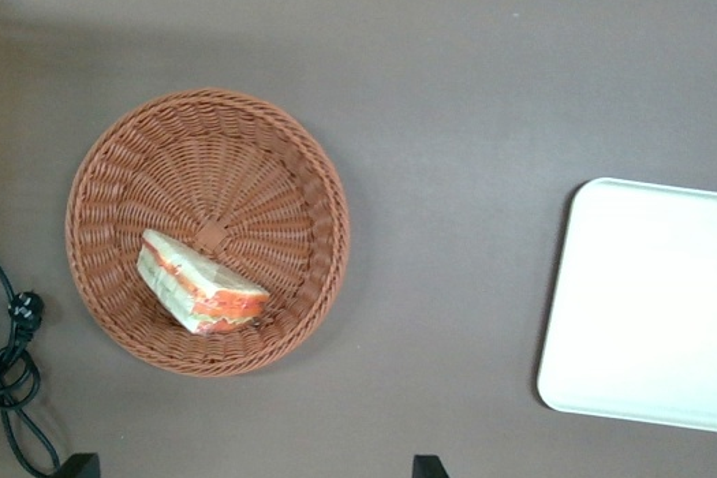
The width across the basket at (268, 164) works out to 0.290 m.
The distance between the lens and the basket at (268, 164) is 0.568 m.
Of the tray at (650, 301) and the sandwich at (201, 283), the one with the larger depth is the tray.
